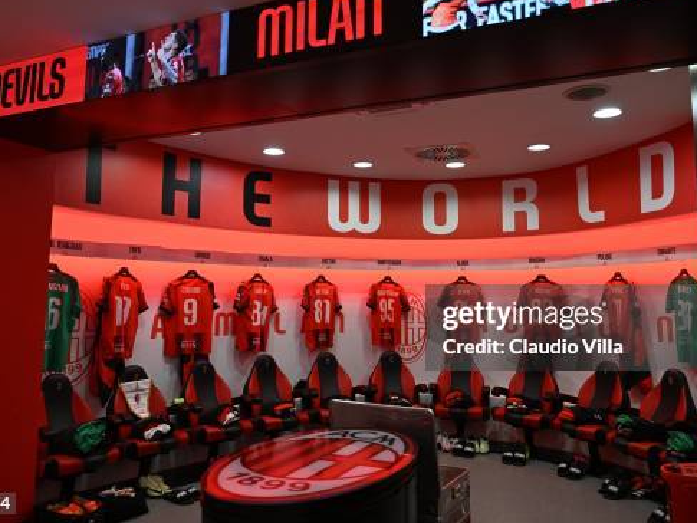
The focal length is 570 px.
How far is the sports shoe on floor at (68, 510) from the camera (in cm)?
357.2
